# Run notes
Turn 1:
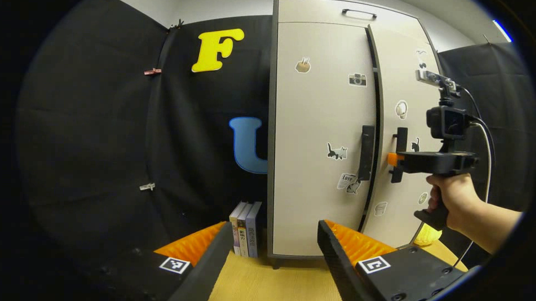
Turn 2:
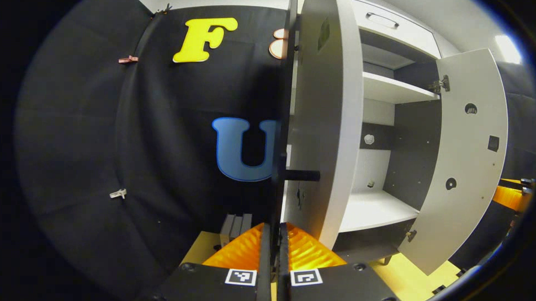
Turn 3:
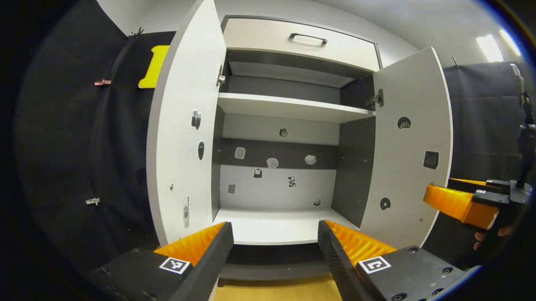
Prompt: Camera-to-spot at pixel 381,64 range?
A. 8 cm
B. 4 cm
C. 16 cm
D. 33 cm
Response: C

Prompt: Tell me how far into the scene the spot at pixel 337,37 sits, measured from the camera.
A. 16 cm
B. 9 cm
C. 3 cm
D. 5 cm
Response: A

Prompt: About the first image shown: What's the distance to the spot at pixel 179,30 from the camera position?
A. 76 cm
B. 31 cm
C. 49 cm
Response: A

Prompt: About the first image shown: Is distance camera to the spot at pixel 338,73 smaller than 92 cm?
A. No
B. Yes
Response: B

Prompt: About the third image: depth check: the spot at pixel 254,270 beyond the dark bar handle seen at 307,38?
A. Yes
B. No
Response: A

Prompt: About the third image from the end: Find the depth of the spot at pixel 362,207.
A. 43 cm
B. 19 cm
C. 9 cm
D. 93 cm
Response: A

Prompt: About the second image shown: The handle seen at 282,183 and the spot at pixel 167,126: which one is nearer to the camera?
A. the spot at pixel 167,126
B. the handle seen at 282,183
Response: B

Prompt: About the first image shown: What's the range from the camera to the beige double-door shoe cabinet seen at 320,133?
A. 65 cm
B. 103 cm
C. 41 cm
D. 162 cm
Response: C

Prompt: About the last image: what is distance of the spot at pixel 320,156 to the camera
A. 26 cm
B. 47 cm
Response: A

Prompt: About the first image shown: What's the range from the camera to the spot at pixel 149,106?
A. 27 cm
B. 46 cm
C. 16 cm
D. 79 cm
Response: D

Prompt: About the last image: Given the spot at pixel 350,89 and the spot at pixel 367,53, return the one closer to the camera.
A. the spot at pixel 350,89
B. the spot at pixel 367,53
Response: B

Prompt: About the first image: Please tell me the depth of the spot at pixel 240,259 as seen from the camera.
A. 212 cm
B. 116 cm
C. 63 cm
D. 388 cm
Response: C

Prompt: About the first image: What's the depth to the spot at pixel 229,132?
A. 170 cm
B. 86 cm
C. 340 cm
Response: B

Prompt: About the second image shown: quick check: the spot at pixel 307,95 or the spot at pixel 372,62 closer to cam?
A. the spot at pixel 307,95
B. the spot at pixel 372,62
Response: A

